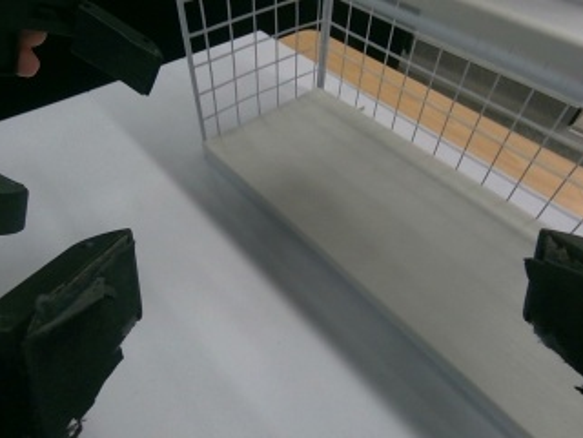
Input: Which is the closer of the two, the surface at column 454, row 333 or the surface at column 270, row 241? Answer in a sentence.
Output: Of the surface at column 454, row 333 and the surface at column 270, row 241, the shallower in depth is the surface at column 454, row 333.
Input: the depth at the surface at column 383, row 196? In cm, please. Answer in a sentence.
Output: The picture puts the surface at column 383, row 196 at a depth of 33.3 cm.
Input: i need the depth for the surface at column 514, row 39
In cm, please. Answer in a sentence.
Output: Along the camera's viewing axis, the surface at column 514, row 39 is 12.5 cm out.
